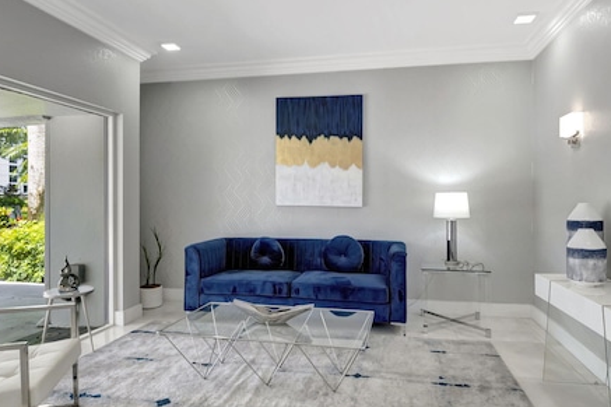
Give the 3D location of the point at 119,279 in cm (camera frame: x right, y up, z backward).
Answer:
(-180, -73, -438)

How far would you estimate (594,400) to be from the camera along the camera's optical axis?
270cm

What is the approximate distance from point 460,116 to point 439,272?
1.65m

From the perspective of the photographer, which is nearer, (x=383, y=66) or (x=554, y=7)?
(x=554, y=7)

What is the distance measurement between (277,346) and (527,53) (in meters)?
3.72

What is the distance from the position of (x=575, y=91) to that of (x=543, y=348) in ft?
6.79

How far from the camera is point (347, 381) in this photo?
296 cm

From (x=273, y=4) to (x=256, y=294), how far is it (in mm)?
2556

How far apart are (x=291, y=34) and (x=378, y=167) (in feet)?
5.40

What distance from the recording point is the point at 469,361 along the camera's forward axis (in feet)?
10.8

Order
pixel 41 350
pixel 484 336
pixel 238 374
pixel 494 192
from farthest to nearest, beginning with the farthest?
1. pixel 494 192
2. pixel 484 336
3. pixel 238 374
4. pixel 41 350

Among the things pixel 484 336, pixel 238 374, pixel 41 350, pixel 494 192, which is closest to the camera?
pixel 41 350

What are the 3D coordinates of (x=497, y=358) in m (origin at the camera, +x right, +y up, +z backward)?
(1.45, -1.18, -3.35)

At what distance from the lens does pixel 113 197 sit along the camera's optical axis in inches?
173

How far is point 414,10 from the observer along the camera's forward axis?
3.67m

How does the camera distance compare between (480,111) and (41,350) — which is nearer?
(41,350)

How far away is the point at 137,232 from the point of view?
15.4 ft

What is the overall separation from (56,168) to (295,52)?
2544mm

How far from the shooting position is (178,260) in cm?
537

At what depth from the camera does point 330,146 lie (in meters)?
4.94

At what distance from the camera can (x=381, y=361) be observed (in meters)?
3.32

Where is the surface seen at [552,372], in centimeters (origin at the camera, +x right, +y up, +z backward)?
(172, -117, -306)

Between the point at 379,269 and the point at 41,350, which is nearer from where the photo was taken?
the point at 41,350
